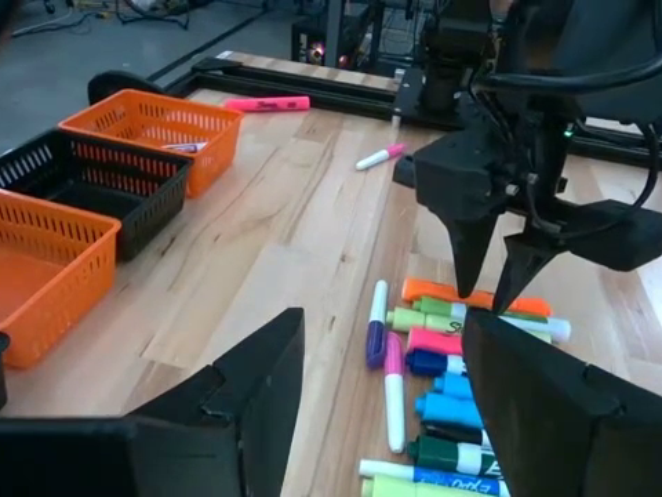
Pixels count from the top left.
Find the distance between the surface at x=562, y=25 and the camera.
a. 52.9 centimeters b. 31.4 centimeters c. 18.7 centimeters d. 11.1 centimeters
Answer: c
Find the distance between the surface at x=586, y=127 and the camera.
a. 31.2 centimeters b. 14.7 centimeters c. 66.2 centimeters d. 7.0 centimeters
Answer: c
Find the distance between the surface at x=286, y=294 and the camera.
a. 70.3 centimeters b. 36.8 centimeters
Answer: b
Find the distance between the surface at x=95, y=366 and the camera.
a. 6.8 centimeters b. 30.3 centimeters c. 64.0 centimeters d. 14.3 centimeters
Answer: b
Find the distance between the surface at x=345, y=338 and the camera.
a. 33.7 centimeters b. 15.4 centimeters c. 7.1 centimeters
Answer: a
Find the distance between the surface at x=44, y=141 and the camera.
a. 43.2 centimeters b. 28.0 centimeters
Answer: a
